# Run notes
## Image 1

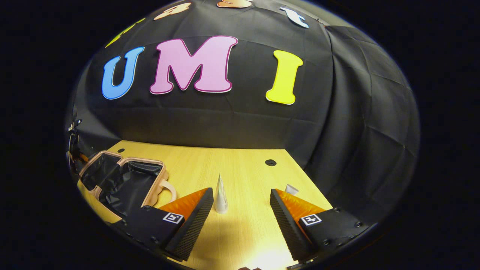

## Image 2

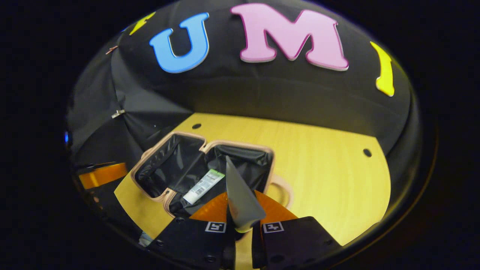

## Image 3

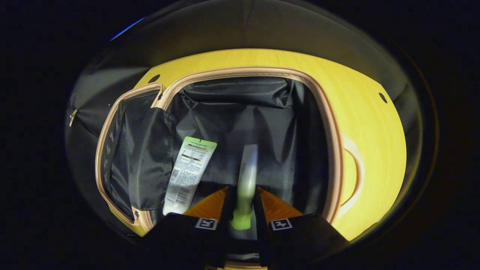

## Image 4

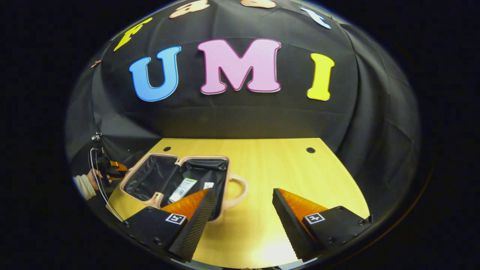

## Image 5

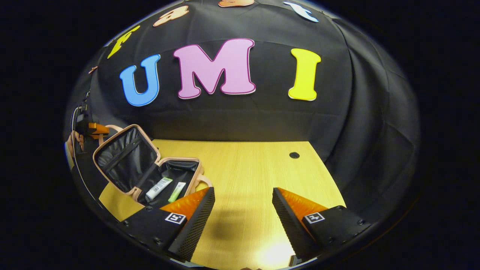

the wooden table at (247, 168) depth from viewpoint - 52.5 cm.
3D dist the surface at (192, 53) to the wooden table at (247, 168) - 64.3 cm.
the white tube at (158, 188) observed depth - 36.6 cm.
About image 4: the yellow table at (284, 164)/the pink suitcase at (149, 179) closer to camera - The pink suitcase.
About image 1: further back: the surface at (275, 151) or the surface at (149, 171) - The surface at (275, 151).
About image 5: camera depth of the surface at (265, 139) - 68.4 cm.
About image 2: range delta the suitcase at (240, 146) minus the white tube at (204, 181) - 5.6 cm.
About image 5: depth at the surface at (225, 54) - 38.2 cm.
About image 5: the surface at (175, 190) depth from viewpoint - 38.3 cm.
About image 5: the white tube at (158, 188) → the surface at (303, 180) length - 60.6 cm.
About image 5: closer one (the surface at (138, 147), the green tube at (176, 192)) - The green tube at (176, 192).
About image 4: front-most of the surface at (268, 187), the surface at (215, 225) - The surface at (215, 225).
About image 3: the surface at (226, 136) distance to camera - 18.2 cm.
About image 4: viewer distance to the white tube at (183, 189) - 37.5 cm.
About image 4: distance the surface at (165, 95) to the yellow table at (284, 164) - 70.9 cm.
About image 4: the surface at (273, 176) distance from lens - 46.7 cm.
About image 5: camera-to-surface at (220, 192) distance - 41.0 cm.
